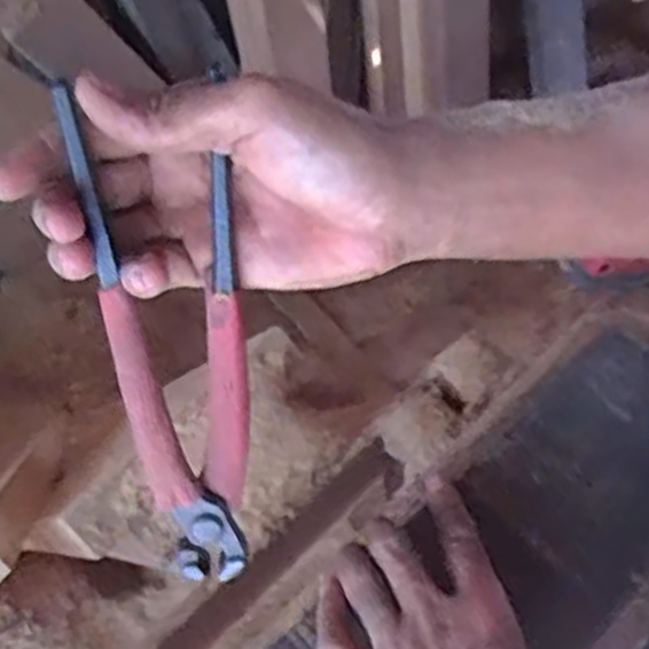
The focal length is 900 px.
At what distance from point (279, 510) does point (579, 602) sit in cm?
19.6

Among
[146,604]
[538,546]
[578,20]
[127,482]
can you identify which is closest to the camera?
[538,546]

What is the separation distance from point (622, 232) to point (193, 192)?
7.53 inches

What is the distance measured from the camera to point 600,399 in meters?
0.52

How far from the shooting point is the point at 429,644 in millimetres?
400

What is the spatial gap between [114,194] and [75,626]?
2.716ft

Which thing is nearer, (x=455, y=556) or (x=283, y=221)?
(x=283, y=221)

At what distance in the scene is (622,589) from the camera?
17.99 inches

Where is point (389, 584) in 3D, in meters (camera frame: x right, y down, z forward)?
(0.031, 0.122, 0.427)

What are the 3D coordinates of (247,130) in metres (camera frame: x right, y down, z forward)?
(-0.028, -0.070, 0.324)

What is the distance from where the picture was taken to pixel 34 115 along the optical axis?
1.24m

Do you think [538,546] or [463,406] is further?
[463,406]

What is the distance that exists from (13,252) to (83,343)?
0.20m

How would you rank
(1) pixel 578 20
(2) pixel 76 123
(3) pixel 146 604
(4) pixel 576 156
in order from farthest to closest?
(1) pixel 578 20 → (3) pixel 146 604 → (4) pixel 576 156 → (2) pixel 76 123

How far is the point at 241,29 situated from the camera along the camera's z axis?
117.9 centimetres

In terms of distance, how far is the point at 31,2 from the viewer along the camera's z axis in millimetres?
1101

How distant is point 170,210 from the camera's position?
0.37 m

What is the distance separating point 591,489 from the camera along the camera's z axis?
0.49 meters

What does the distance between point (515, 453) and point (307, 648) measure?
15.5 cm

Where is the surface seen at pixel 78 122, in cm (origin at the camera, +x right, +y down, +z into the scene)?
(-9.2, -7.6, 33.9)

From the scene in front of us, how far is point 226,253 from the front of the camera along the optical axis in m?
0.36

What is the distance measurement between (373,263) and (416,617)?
16.5cm
